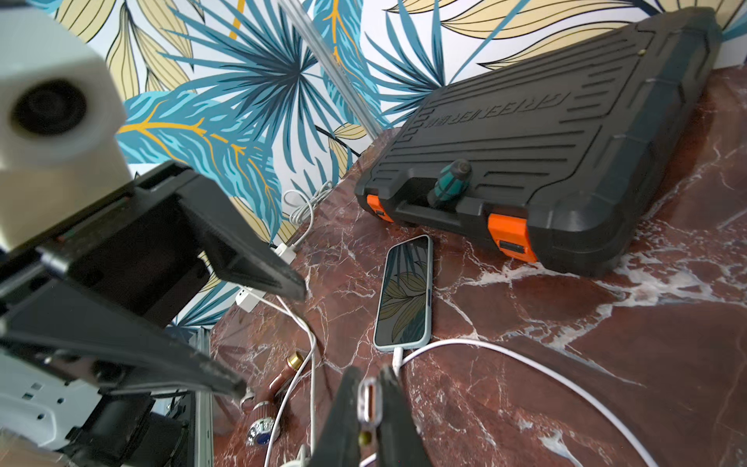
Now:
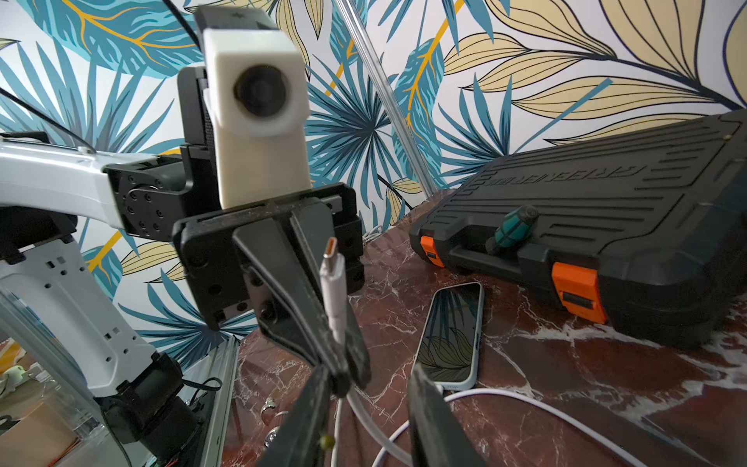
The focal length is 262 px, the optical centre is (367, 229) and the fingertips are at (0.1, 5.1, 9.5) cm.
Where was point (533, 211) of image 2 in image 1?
[465, 166]
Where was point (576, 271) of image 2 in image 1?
[508, 221]
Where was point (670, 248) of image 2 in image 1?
[588, 192]
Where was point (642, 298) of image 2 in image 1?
[564, 243]
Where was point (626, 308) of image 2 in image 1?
[552, 252]
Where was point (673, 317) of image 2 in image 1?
[590, 256]
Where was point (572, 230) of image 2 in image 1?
[504, 177]
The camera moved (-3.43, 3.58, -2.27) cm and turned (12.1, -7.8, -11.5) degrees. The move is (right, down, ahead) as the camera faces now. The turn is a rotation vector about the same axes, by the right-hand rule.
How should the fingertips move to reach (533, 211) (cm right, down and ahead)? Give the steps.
Same point in image 1: (465, 166)
Lens distortion: small, but non-square pixels can throw off triangulation
Depth ≈ 26.5 cm
Right of the camera = (x - centre x) · depth / focal length = (533 - 367) · 26.5 / 262 = 16.8 cm
Down from the camera = (y - centre y) · depth / focal length = (211 - 229) · 26.5 / 262 = -1.8 cm
Offset = (right, down, depth) - fingertips = (16.8, -1.8, 26.5) - (0.1, 5.1, 9.5) = (16.7, -6.9, 17.0) cm
Is that point where the fingertips would close? no
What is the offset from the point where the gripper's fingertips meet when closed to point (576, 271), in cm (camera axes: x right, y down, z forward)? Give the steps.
Same point in image 1: (508, 221)
Lens distortion: small, but non-square pixels can throw off triangulation
Depth ≈ 23.7 cm
Right of the camera ≈ 19.0 cm
Down from the camera ≈ 3.5 cm
Offset = (right, down, depth) - fingertips = (19.0, 3.5, 23.7) - (0.1, 5.1, 9.5) = (18.9, -1.6, 14.2) cm
Is that point where the fingertips would close? no
